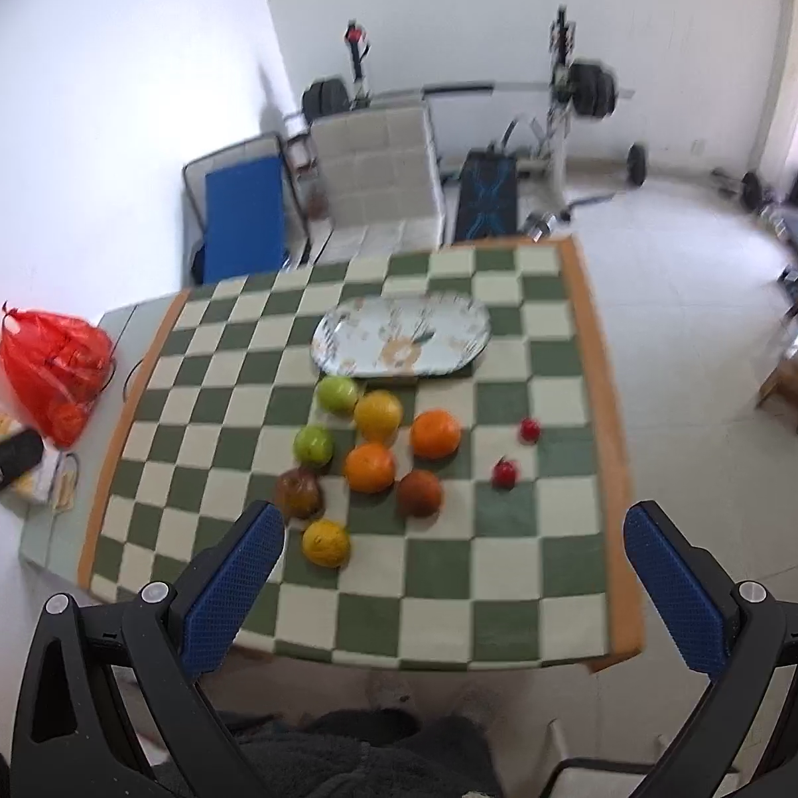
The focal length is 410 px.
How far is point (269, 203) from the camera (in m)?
1.106
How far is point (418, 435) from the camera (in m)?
0.503
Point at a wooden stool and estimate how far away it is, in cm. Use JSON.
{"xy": [797, 394], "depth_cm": 109.4}
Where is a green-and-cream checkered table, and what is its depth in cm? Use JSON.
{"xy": [522, 573], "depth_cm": 43.7}
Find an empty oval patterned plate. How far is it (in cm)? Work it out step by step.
Pixel: (400, 335)
Endpoints: (311, 341), (489, 332)
Size in pixels = sqrt((489 - 311)^2 + (341 - 332)^2) = 178 px
True size ≈ 28.0 cm
Distance = focal length * true size / size in pixels = 410 * 28.0 / 178 = 64.5 cm
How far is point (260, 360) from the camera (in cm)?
63.7
